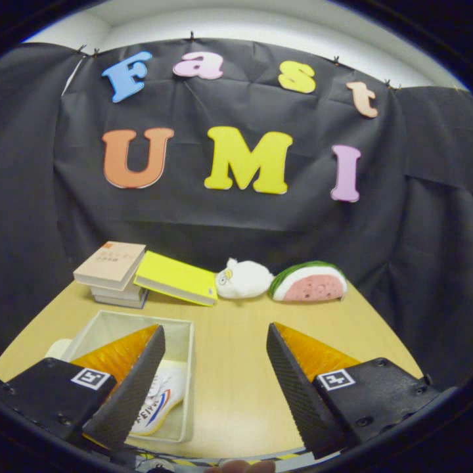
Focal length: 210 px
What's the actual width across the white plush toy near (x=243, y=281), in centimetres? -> 18.0 centimetres
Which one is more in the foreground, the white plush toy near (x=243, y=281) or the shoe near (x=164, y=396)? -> The shoe is closer to the camera.
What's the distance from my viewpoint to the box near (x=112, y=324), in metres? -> Around 0.344 metres.
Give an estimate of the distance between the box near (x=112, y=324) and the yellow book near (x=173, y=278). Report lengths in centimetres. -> About 29.2 centimetres apart.
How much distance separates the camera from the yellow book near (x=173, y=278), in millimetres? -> Somewhere near 620 millimetres.
